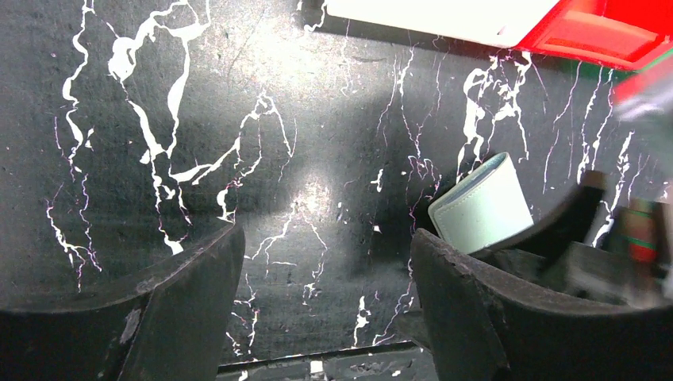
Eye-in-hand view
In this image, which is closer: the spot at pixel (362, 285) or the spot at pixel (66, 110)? spot at pixel (66, 110)
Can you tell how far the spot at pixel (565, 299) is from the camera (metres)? 0.074
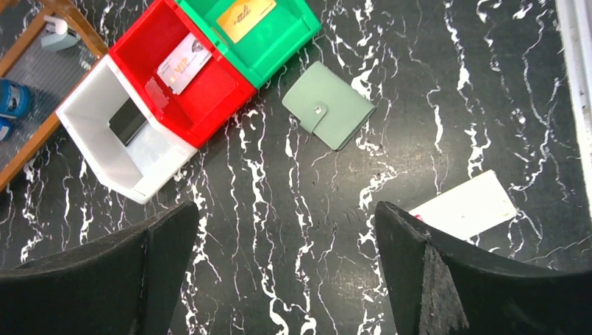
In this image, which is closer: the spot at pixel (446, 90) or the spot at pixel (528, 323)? spot at pixel (528, 323)
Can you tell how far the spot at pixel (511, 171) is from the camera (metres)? 0.371
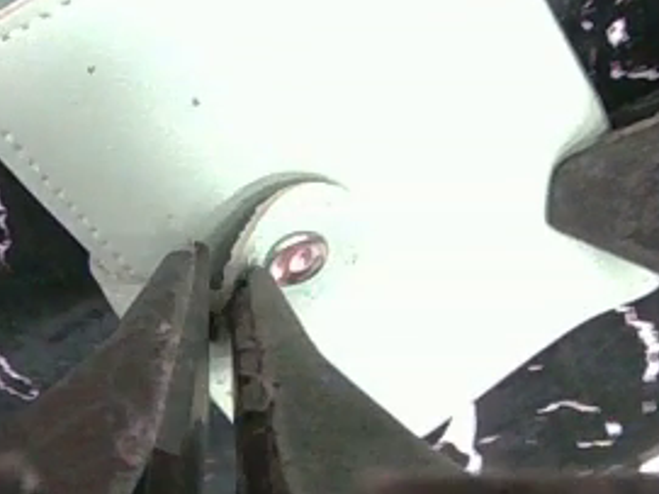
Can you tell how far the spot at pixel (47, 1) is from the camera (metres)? 0.130
